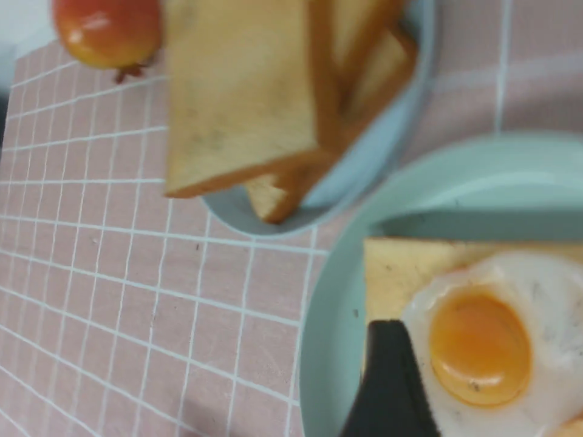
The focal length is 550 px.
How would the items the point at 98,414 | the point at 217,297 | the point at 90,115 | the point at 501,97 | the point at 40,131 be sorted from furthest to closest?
the point at 40,131 > the point at 90,115 > the point at 98,414 > the point at 217,297 > the point at 501,97

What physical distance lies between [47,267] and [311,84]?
0.375m

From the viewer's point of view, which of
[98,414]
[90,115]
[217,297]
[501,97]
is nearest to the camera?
[501,97]

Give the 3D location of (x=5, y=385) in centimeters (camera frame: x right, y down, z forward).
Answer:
(-28.0, 16.4, 53.9)

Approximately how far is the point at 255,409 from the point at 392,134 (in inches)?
6.58

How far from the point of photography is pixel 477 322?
197mm

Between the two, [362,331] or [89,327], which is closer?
[362,331]

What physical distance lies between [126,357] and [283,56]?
25.9 cm

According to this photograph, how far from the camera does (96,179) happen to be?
1.530ft

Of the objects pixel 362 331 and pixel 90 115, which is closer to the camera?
pixel 362 331

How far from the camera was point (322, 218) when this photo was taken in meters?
0.265

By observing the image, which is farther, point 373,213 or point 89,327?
point 89,327

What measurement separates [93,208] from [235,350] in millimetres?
213

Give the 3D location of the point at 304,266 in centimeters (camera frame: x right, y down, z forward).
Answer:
(0.7, 2.5, 29.1)

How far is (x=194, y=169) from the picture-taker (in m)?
0.280

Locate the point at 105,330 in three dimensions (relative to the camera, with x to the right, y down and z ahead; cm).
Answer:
(-14.3, 8.6, 42.4)

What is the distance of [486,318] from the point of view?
0.640ft

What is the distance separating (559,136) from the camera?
0.188m

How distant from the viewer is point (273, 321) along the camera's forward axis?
30.2cm

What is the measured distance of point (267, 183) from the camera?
0.284 metres

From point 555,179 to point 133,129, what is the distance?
0.322m

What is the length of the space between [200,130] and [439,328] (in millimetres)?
152

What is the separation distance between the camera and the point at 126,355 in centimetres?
40.0
